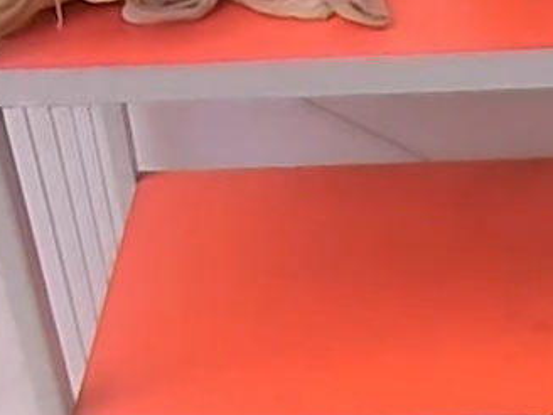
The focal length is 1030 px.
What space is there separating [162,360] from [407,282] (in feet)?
0.512

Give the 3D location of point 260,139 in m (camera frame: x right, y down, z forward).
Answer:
(-0.012, -0.049, 0.747)

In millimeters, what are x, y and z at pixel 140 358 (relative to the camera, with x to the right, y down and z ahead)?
(-73, 81, 555)

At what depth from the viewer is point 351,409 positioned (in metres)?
0.565

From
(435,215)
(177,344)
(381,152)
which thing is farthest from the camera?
(381,152)

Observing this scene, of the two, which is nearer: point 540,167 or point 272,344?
point 272,344

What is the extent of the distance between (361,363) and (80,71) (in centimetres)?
25.0

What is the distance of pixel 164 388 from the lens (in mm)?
547

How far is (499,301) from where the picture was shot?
0.607 m

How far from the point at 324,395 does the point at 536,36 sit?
22.2cm

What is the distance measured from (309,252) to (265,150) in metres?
0.140

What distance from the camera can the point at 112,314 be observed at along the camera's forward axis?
1.879 feet

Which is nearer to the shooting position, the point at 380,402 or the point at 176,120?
the point at 380,402

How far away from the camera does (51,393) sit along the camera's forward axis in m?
0.497

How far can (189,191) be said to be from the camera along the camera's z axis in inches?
25.73

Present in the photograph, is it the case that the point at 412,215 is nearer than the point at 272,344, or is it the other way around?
the point at 272,344

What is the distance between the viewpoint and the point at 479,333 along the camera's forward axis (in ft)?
1.951

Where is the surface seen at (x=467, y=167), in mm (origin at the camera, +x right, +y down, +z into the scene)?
(124, -26, 678)

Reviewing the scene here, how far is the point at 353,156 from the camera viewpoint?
736mm

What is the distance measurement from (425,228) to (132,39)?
0.911ft

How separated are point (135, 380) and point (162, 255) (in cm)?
8.7

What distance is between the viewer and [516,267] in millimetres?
619

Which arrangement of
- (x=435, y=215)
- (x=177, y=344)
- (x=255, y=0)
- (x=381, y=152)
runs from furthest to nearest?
1. (x=381, y=152)
2. (x=435, y=215)
3. (x=177, y=344)
4. (x=255, y=0)
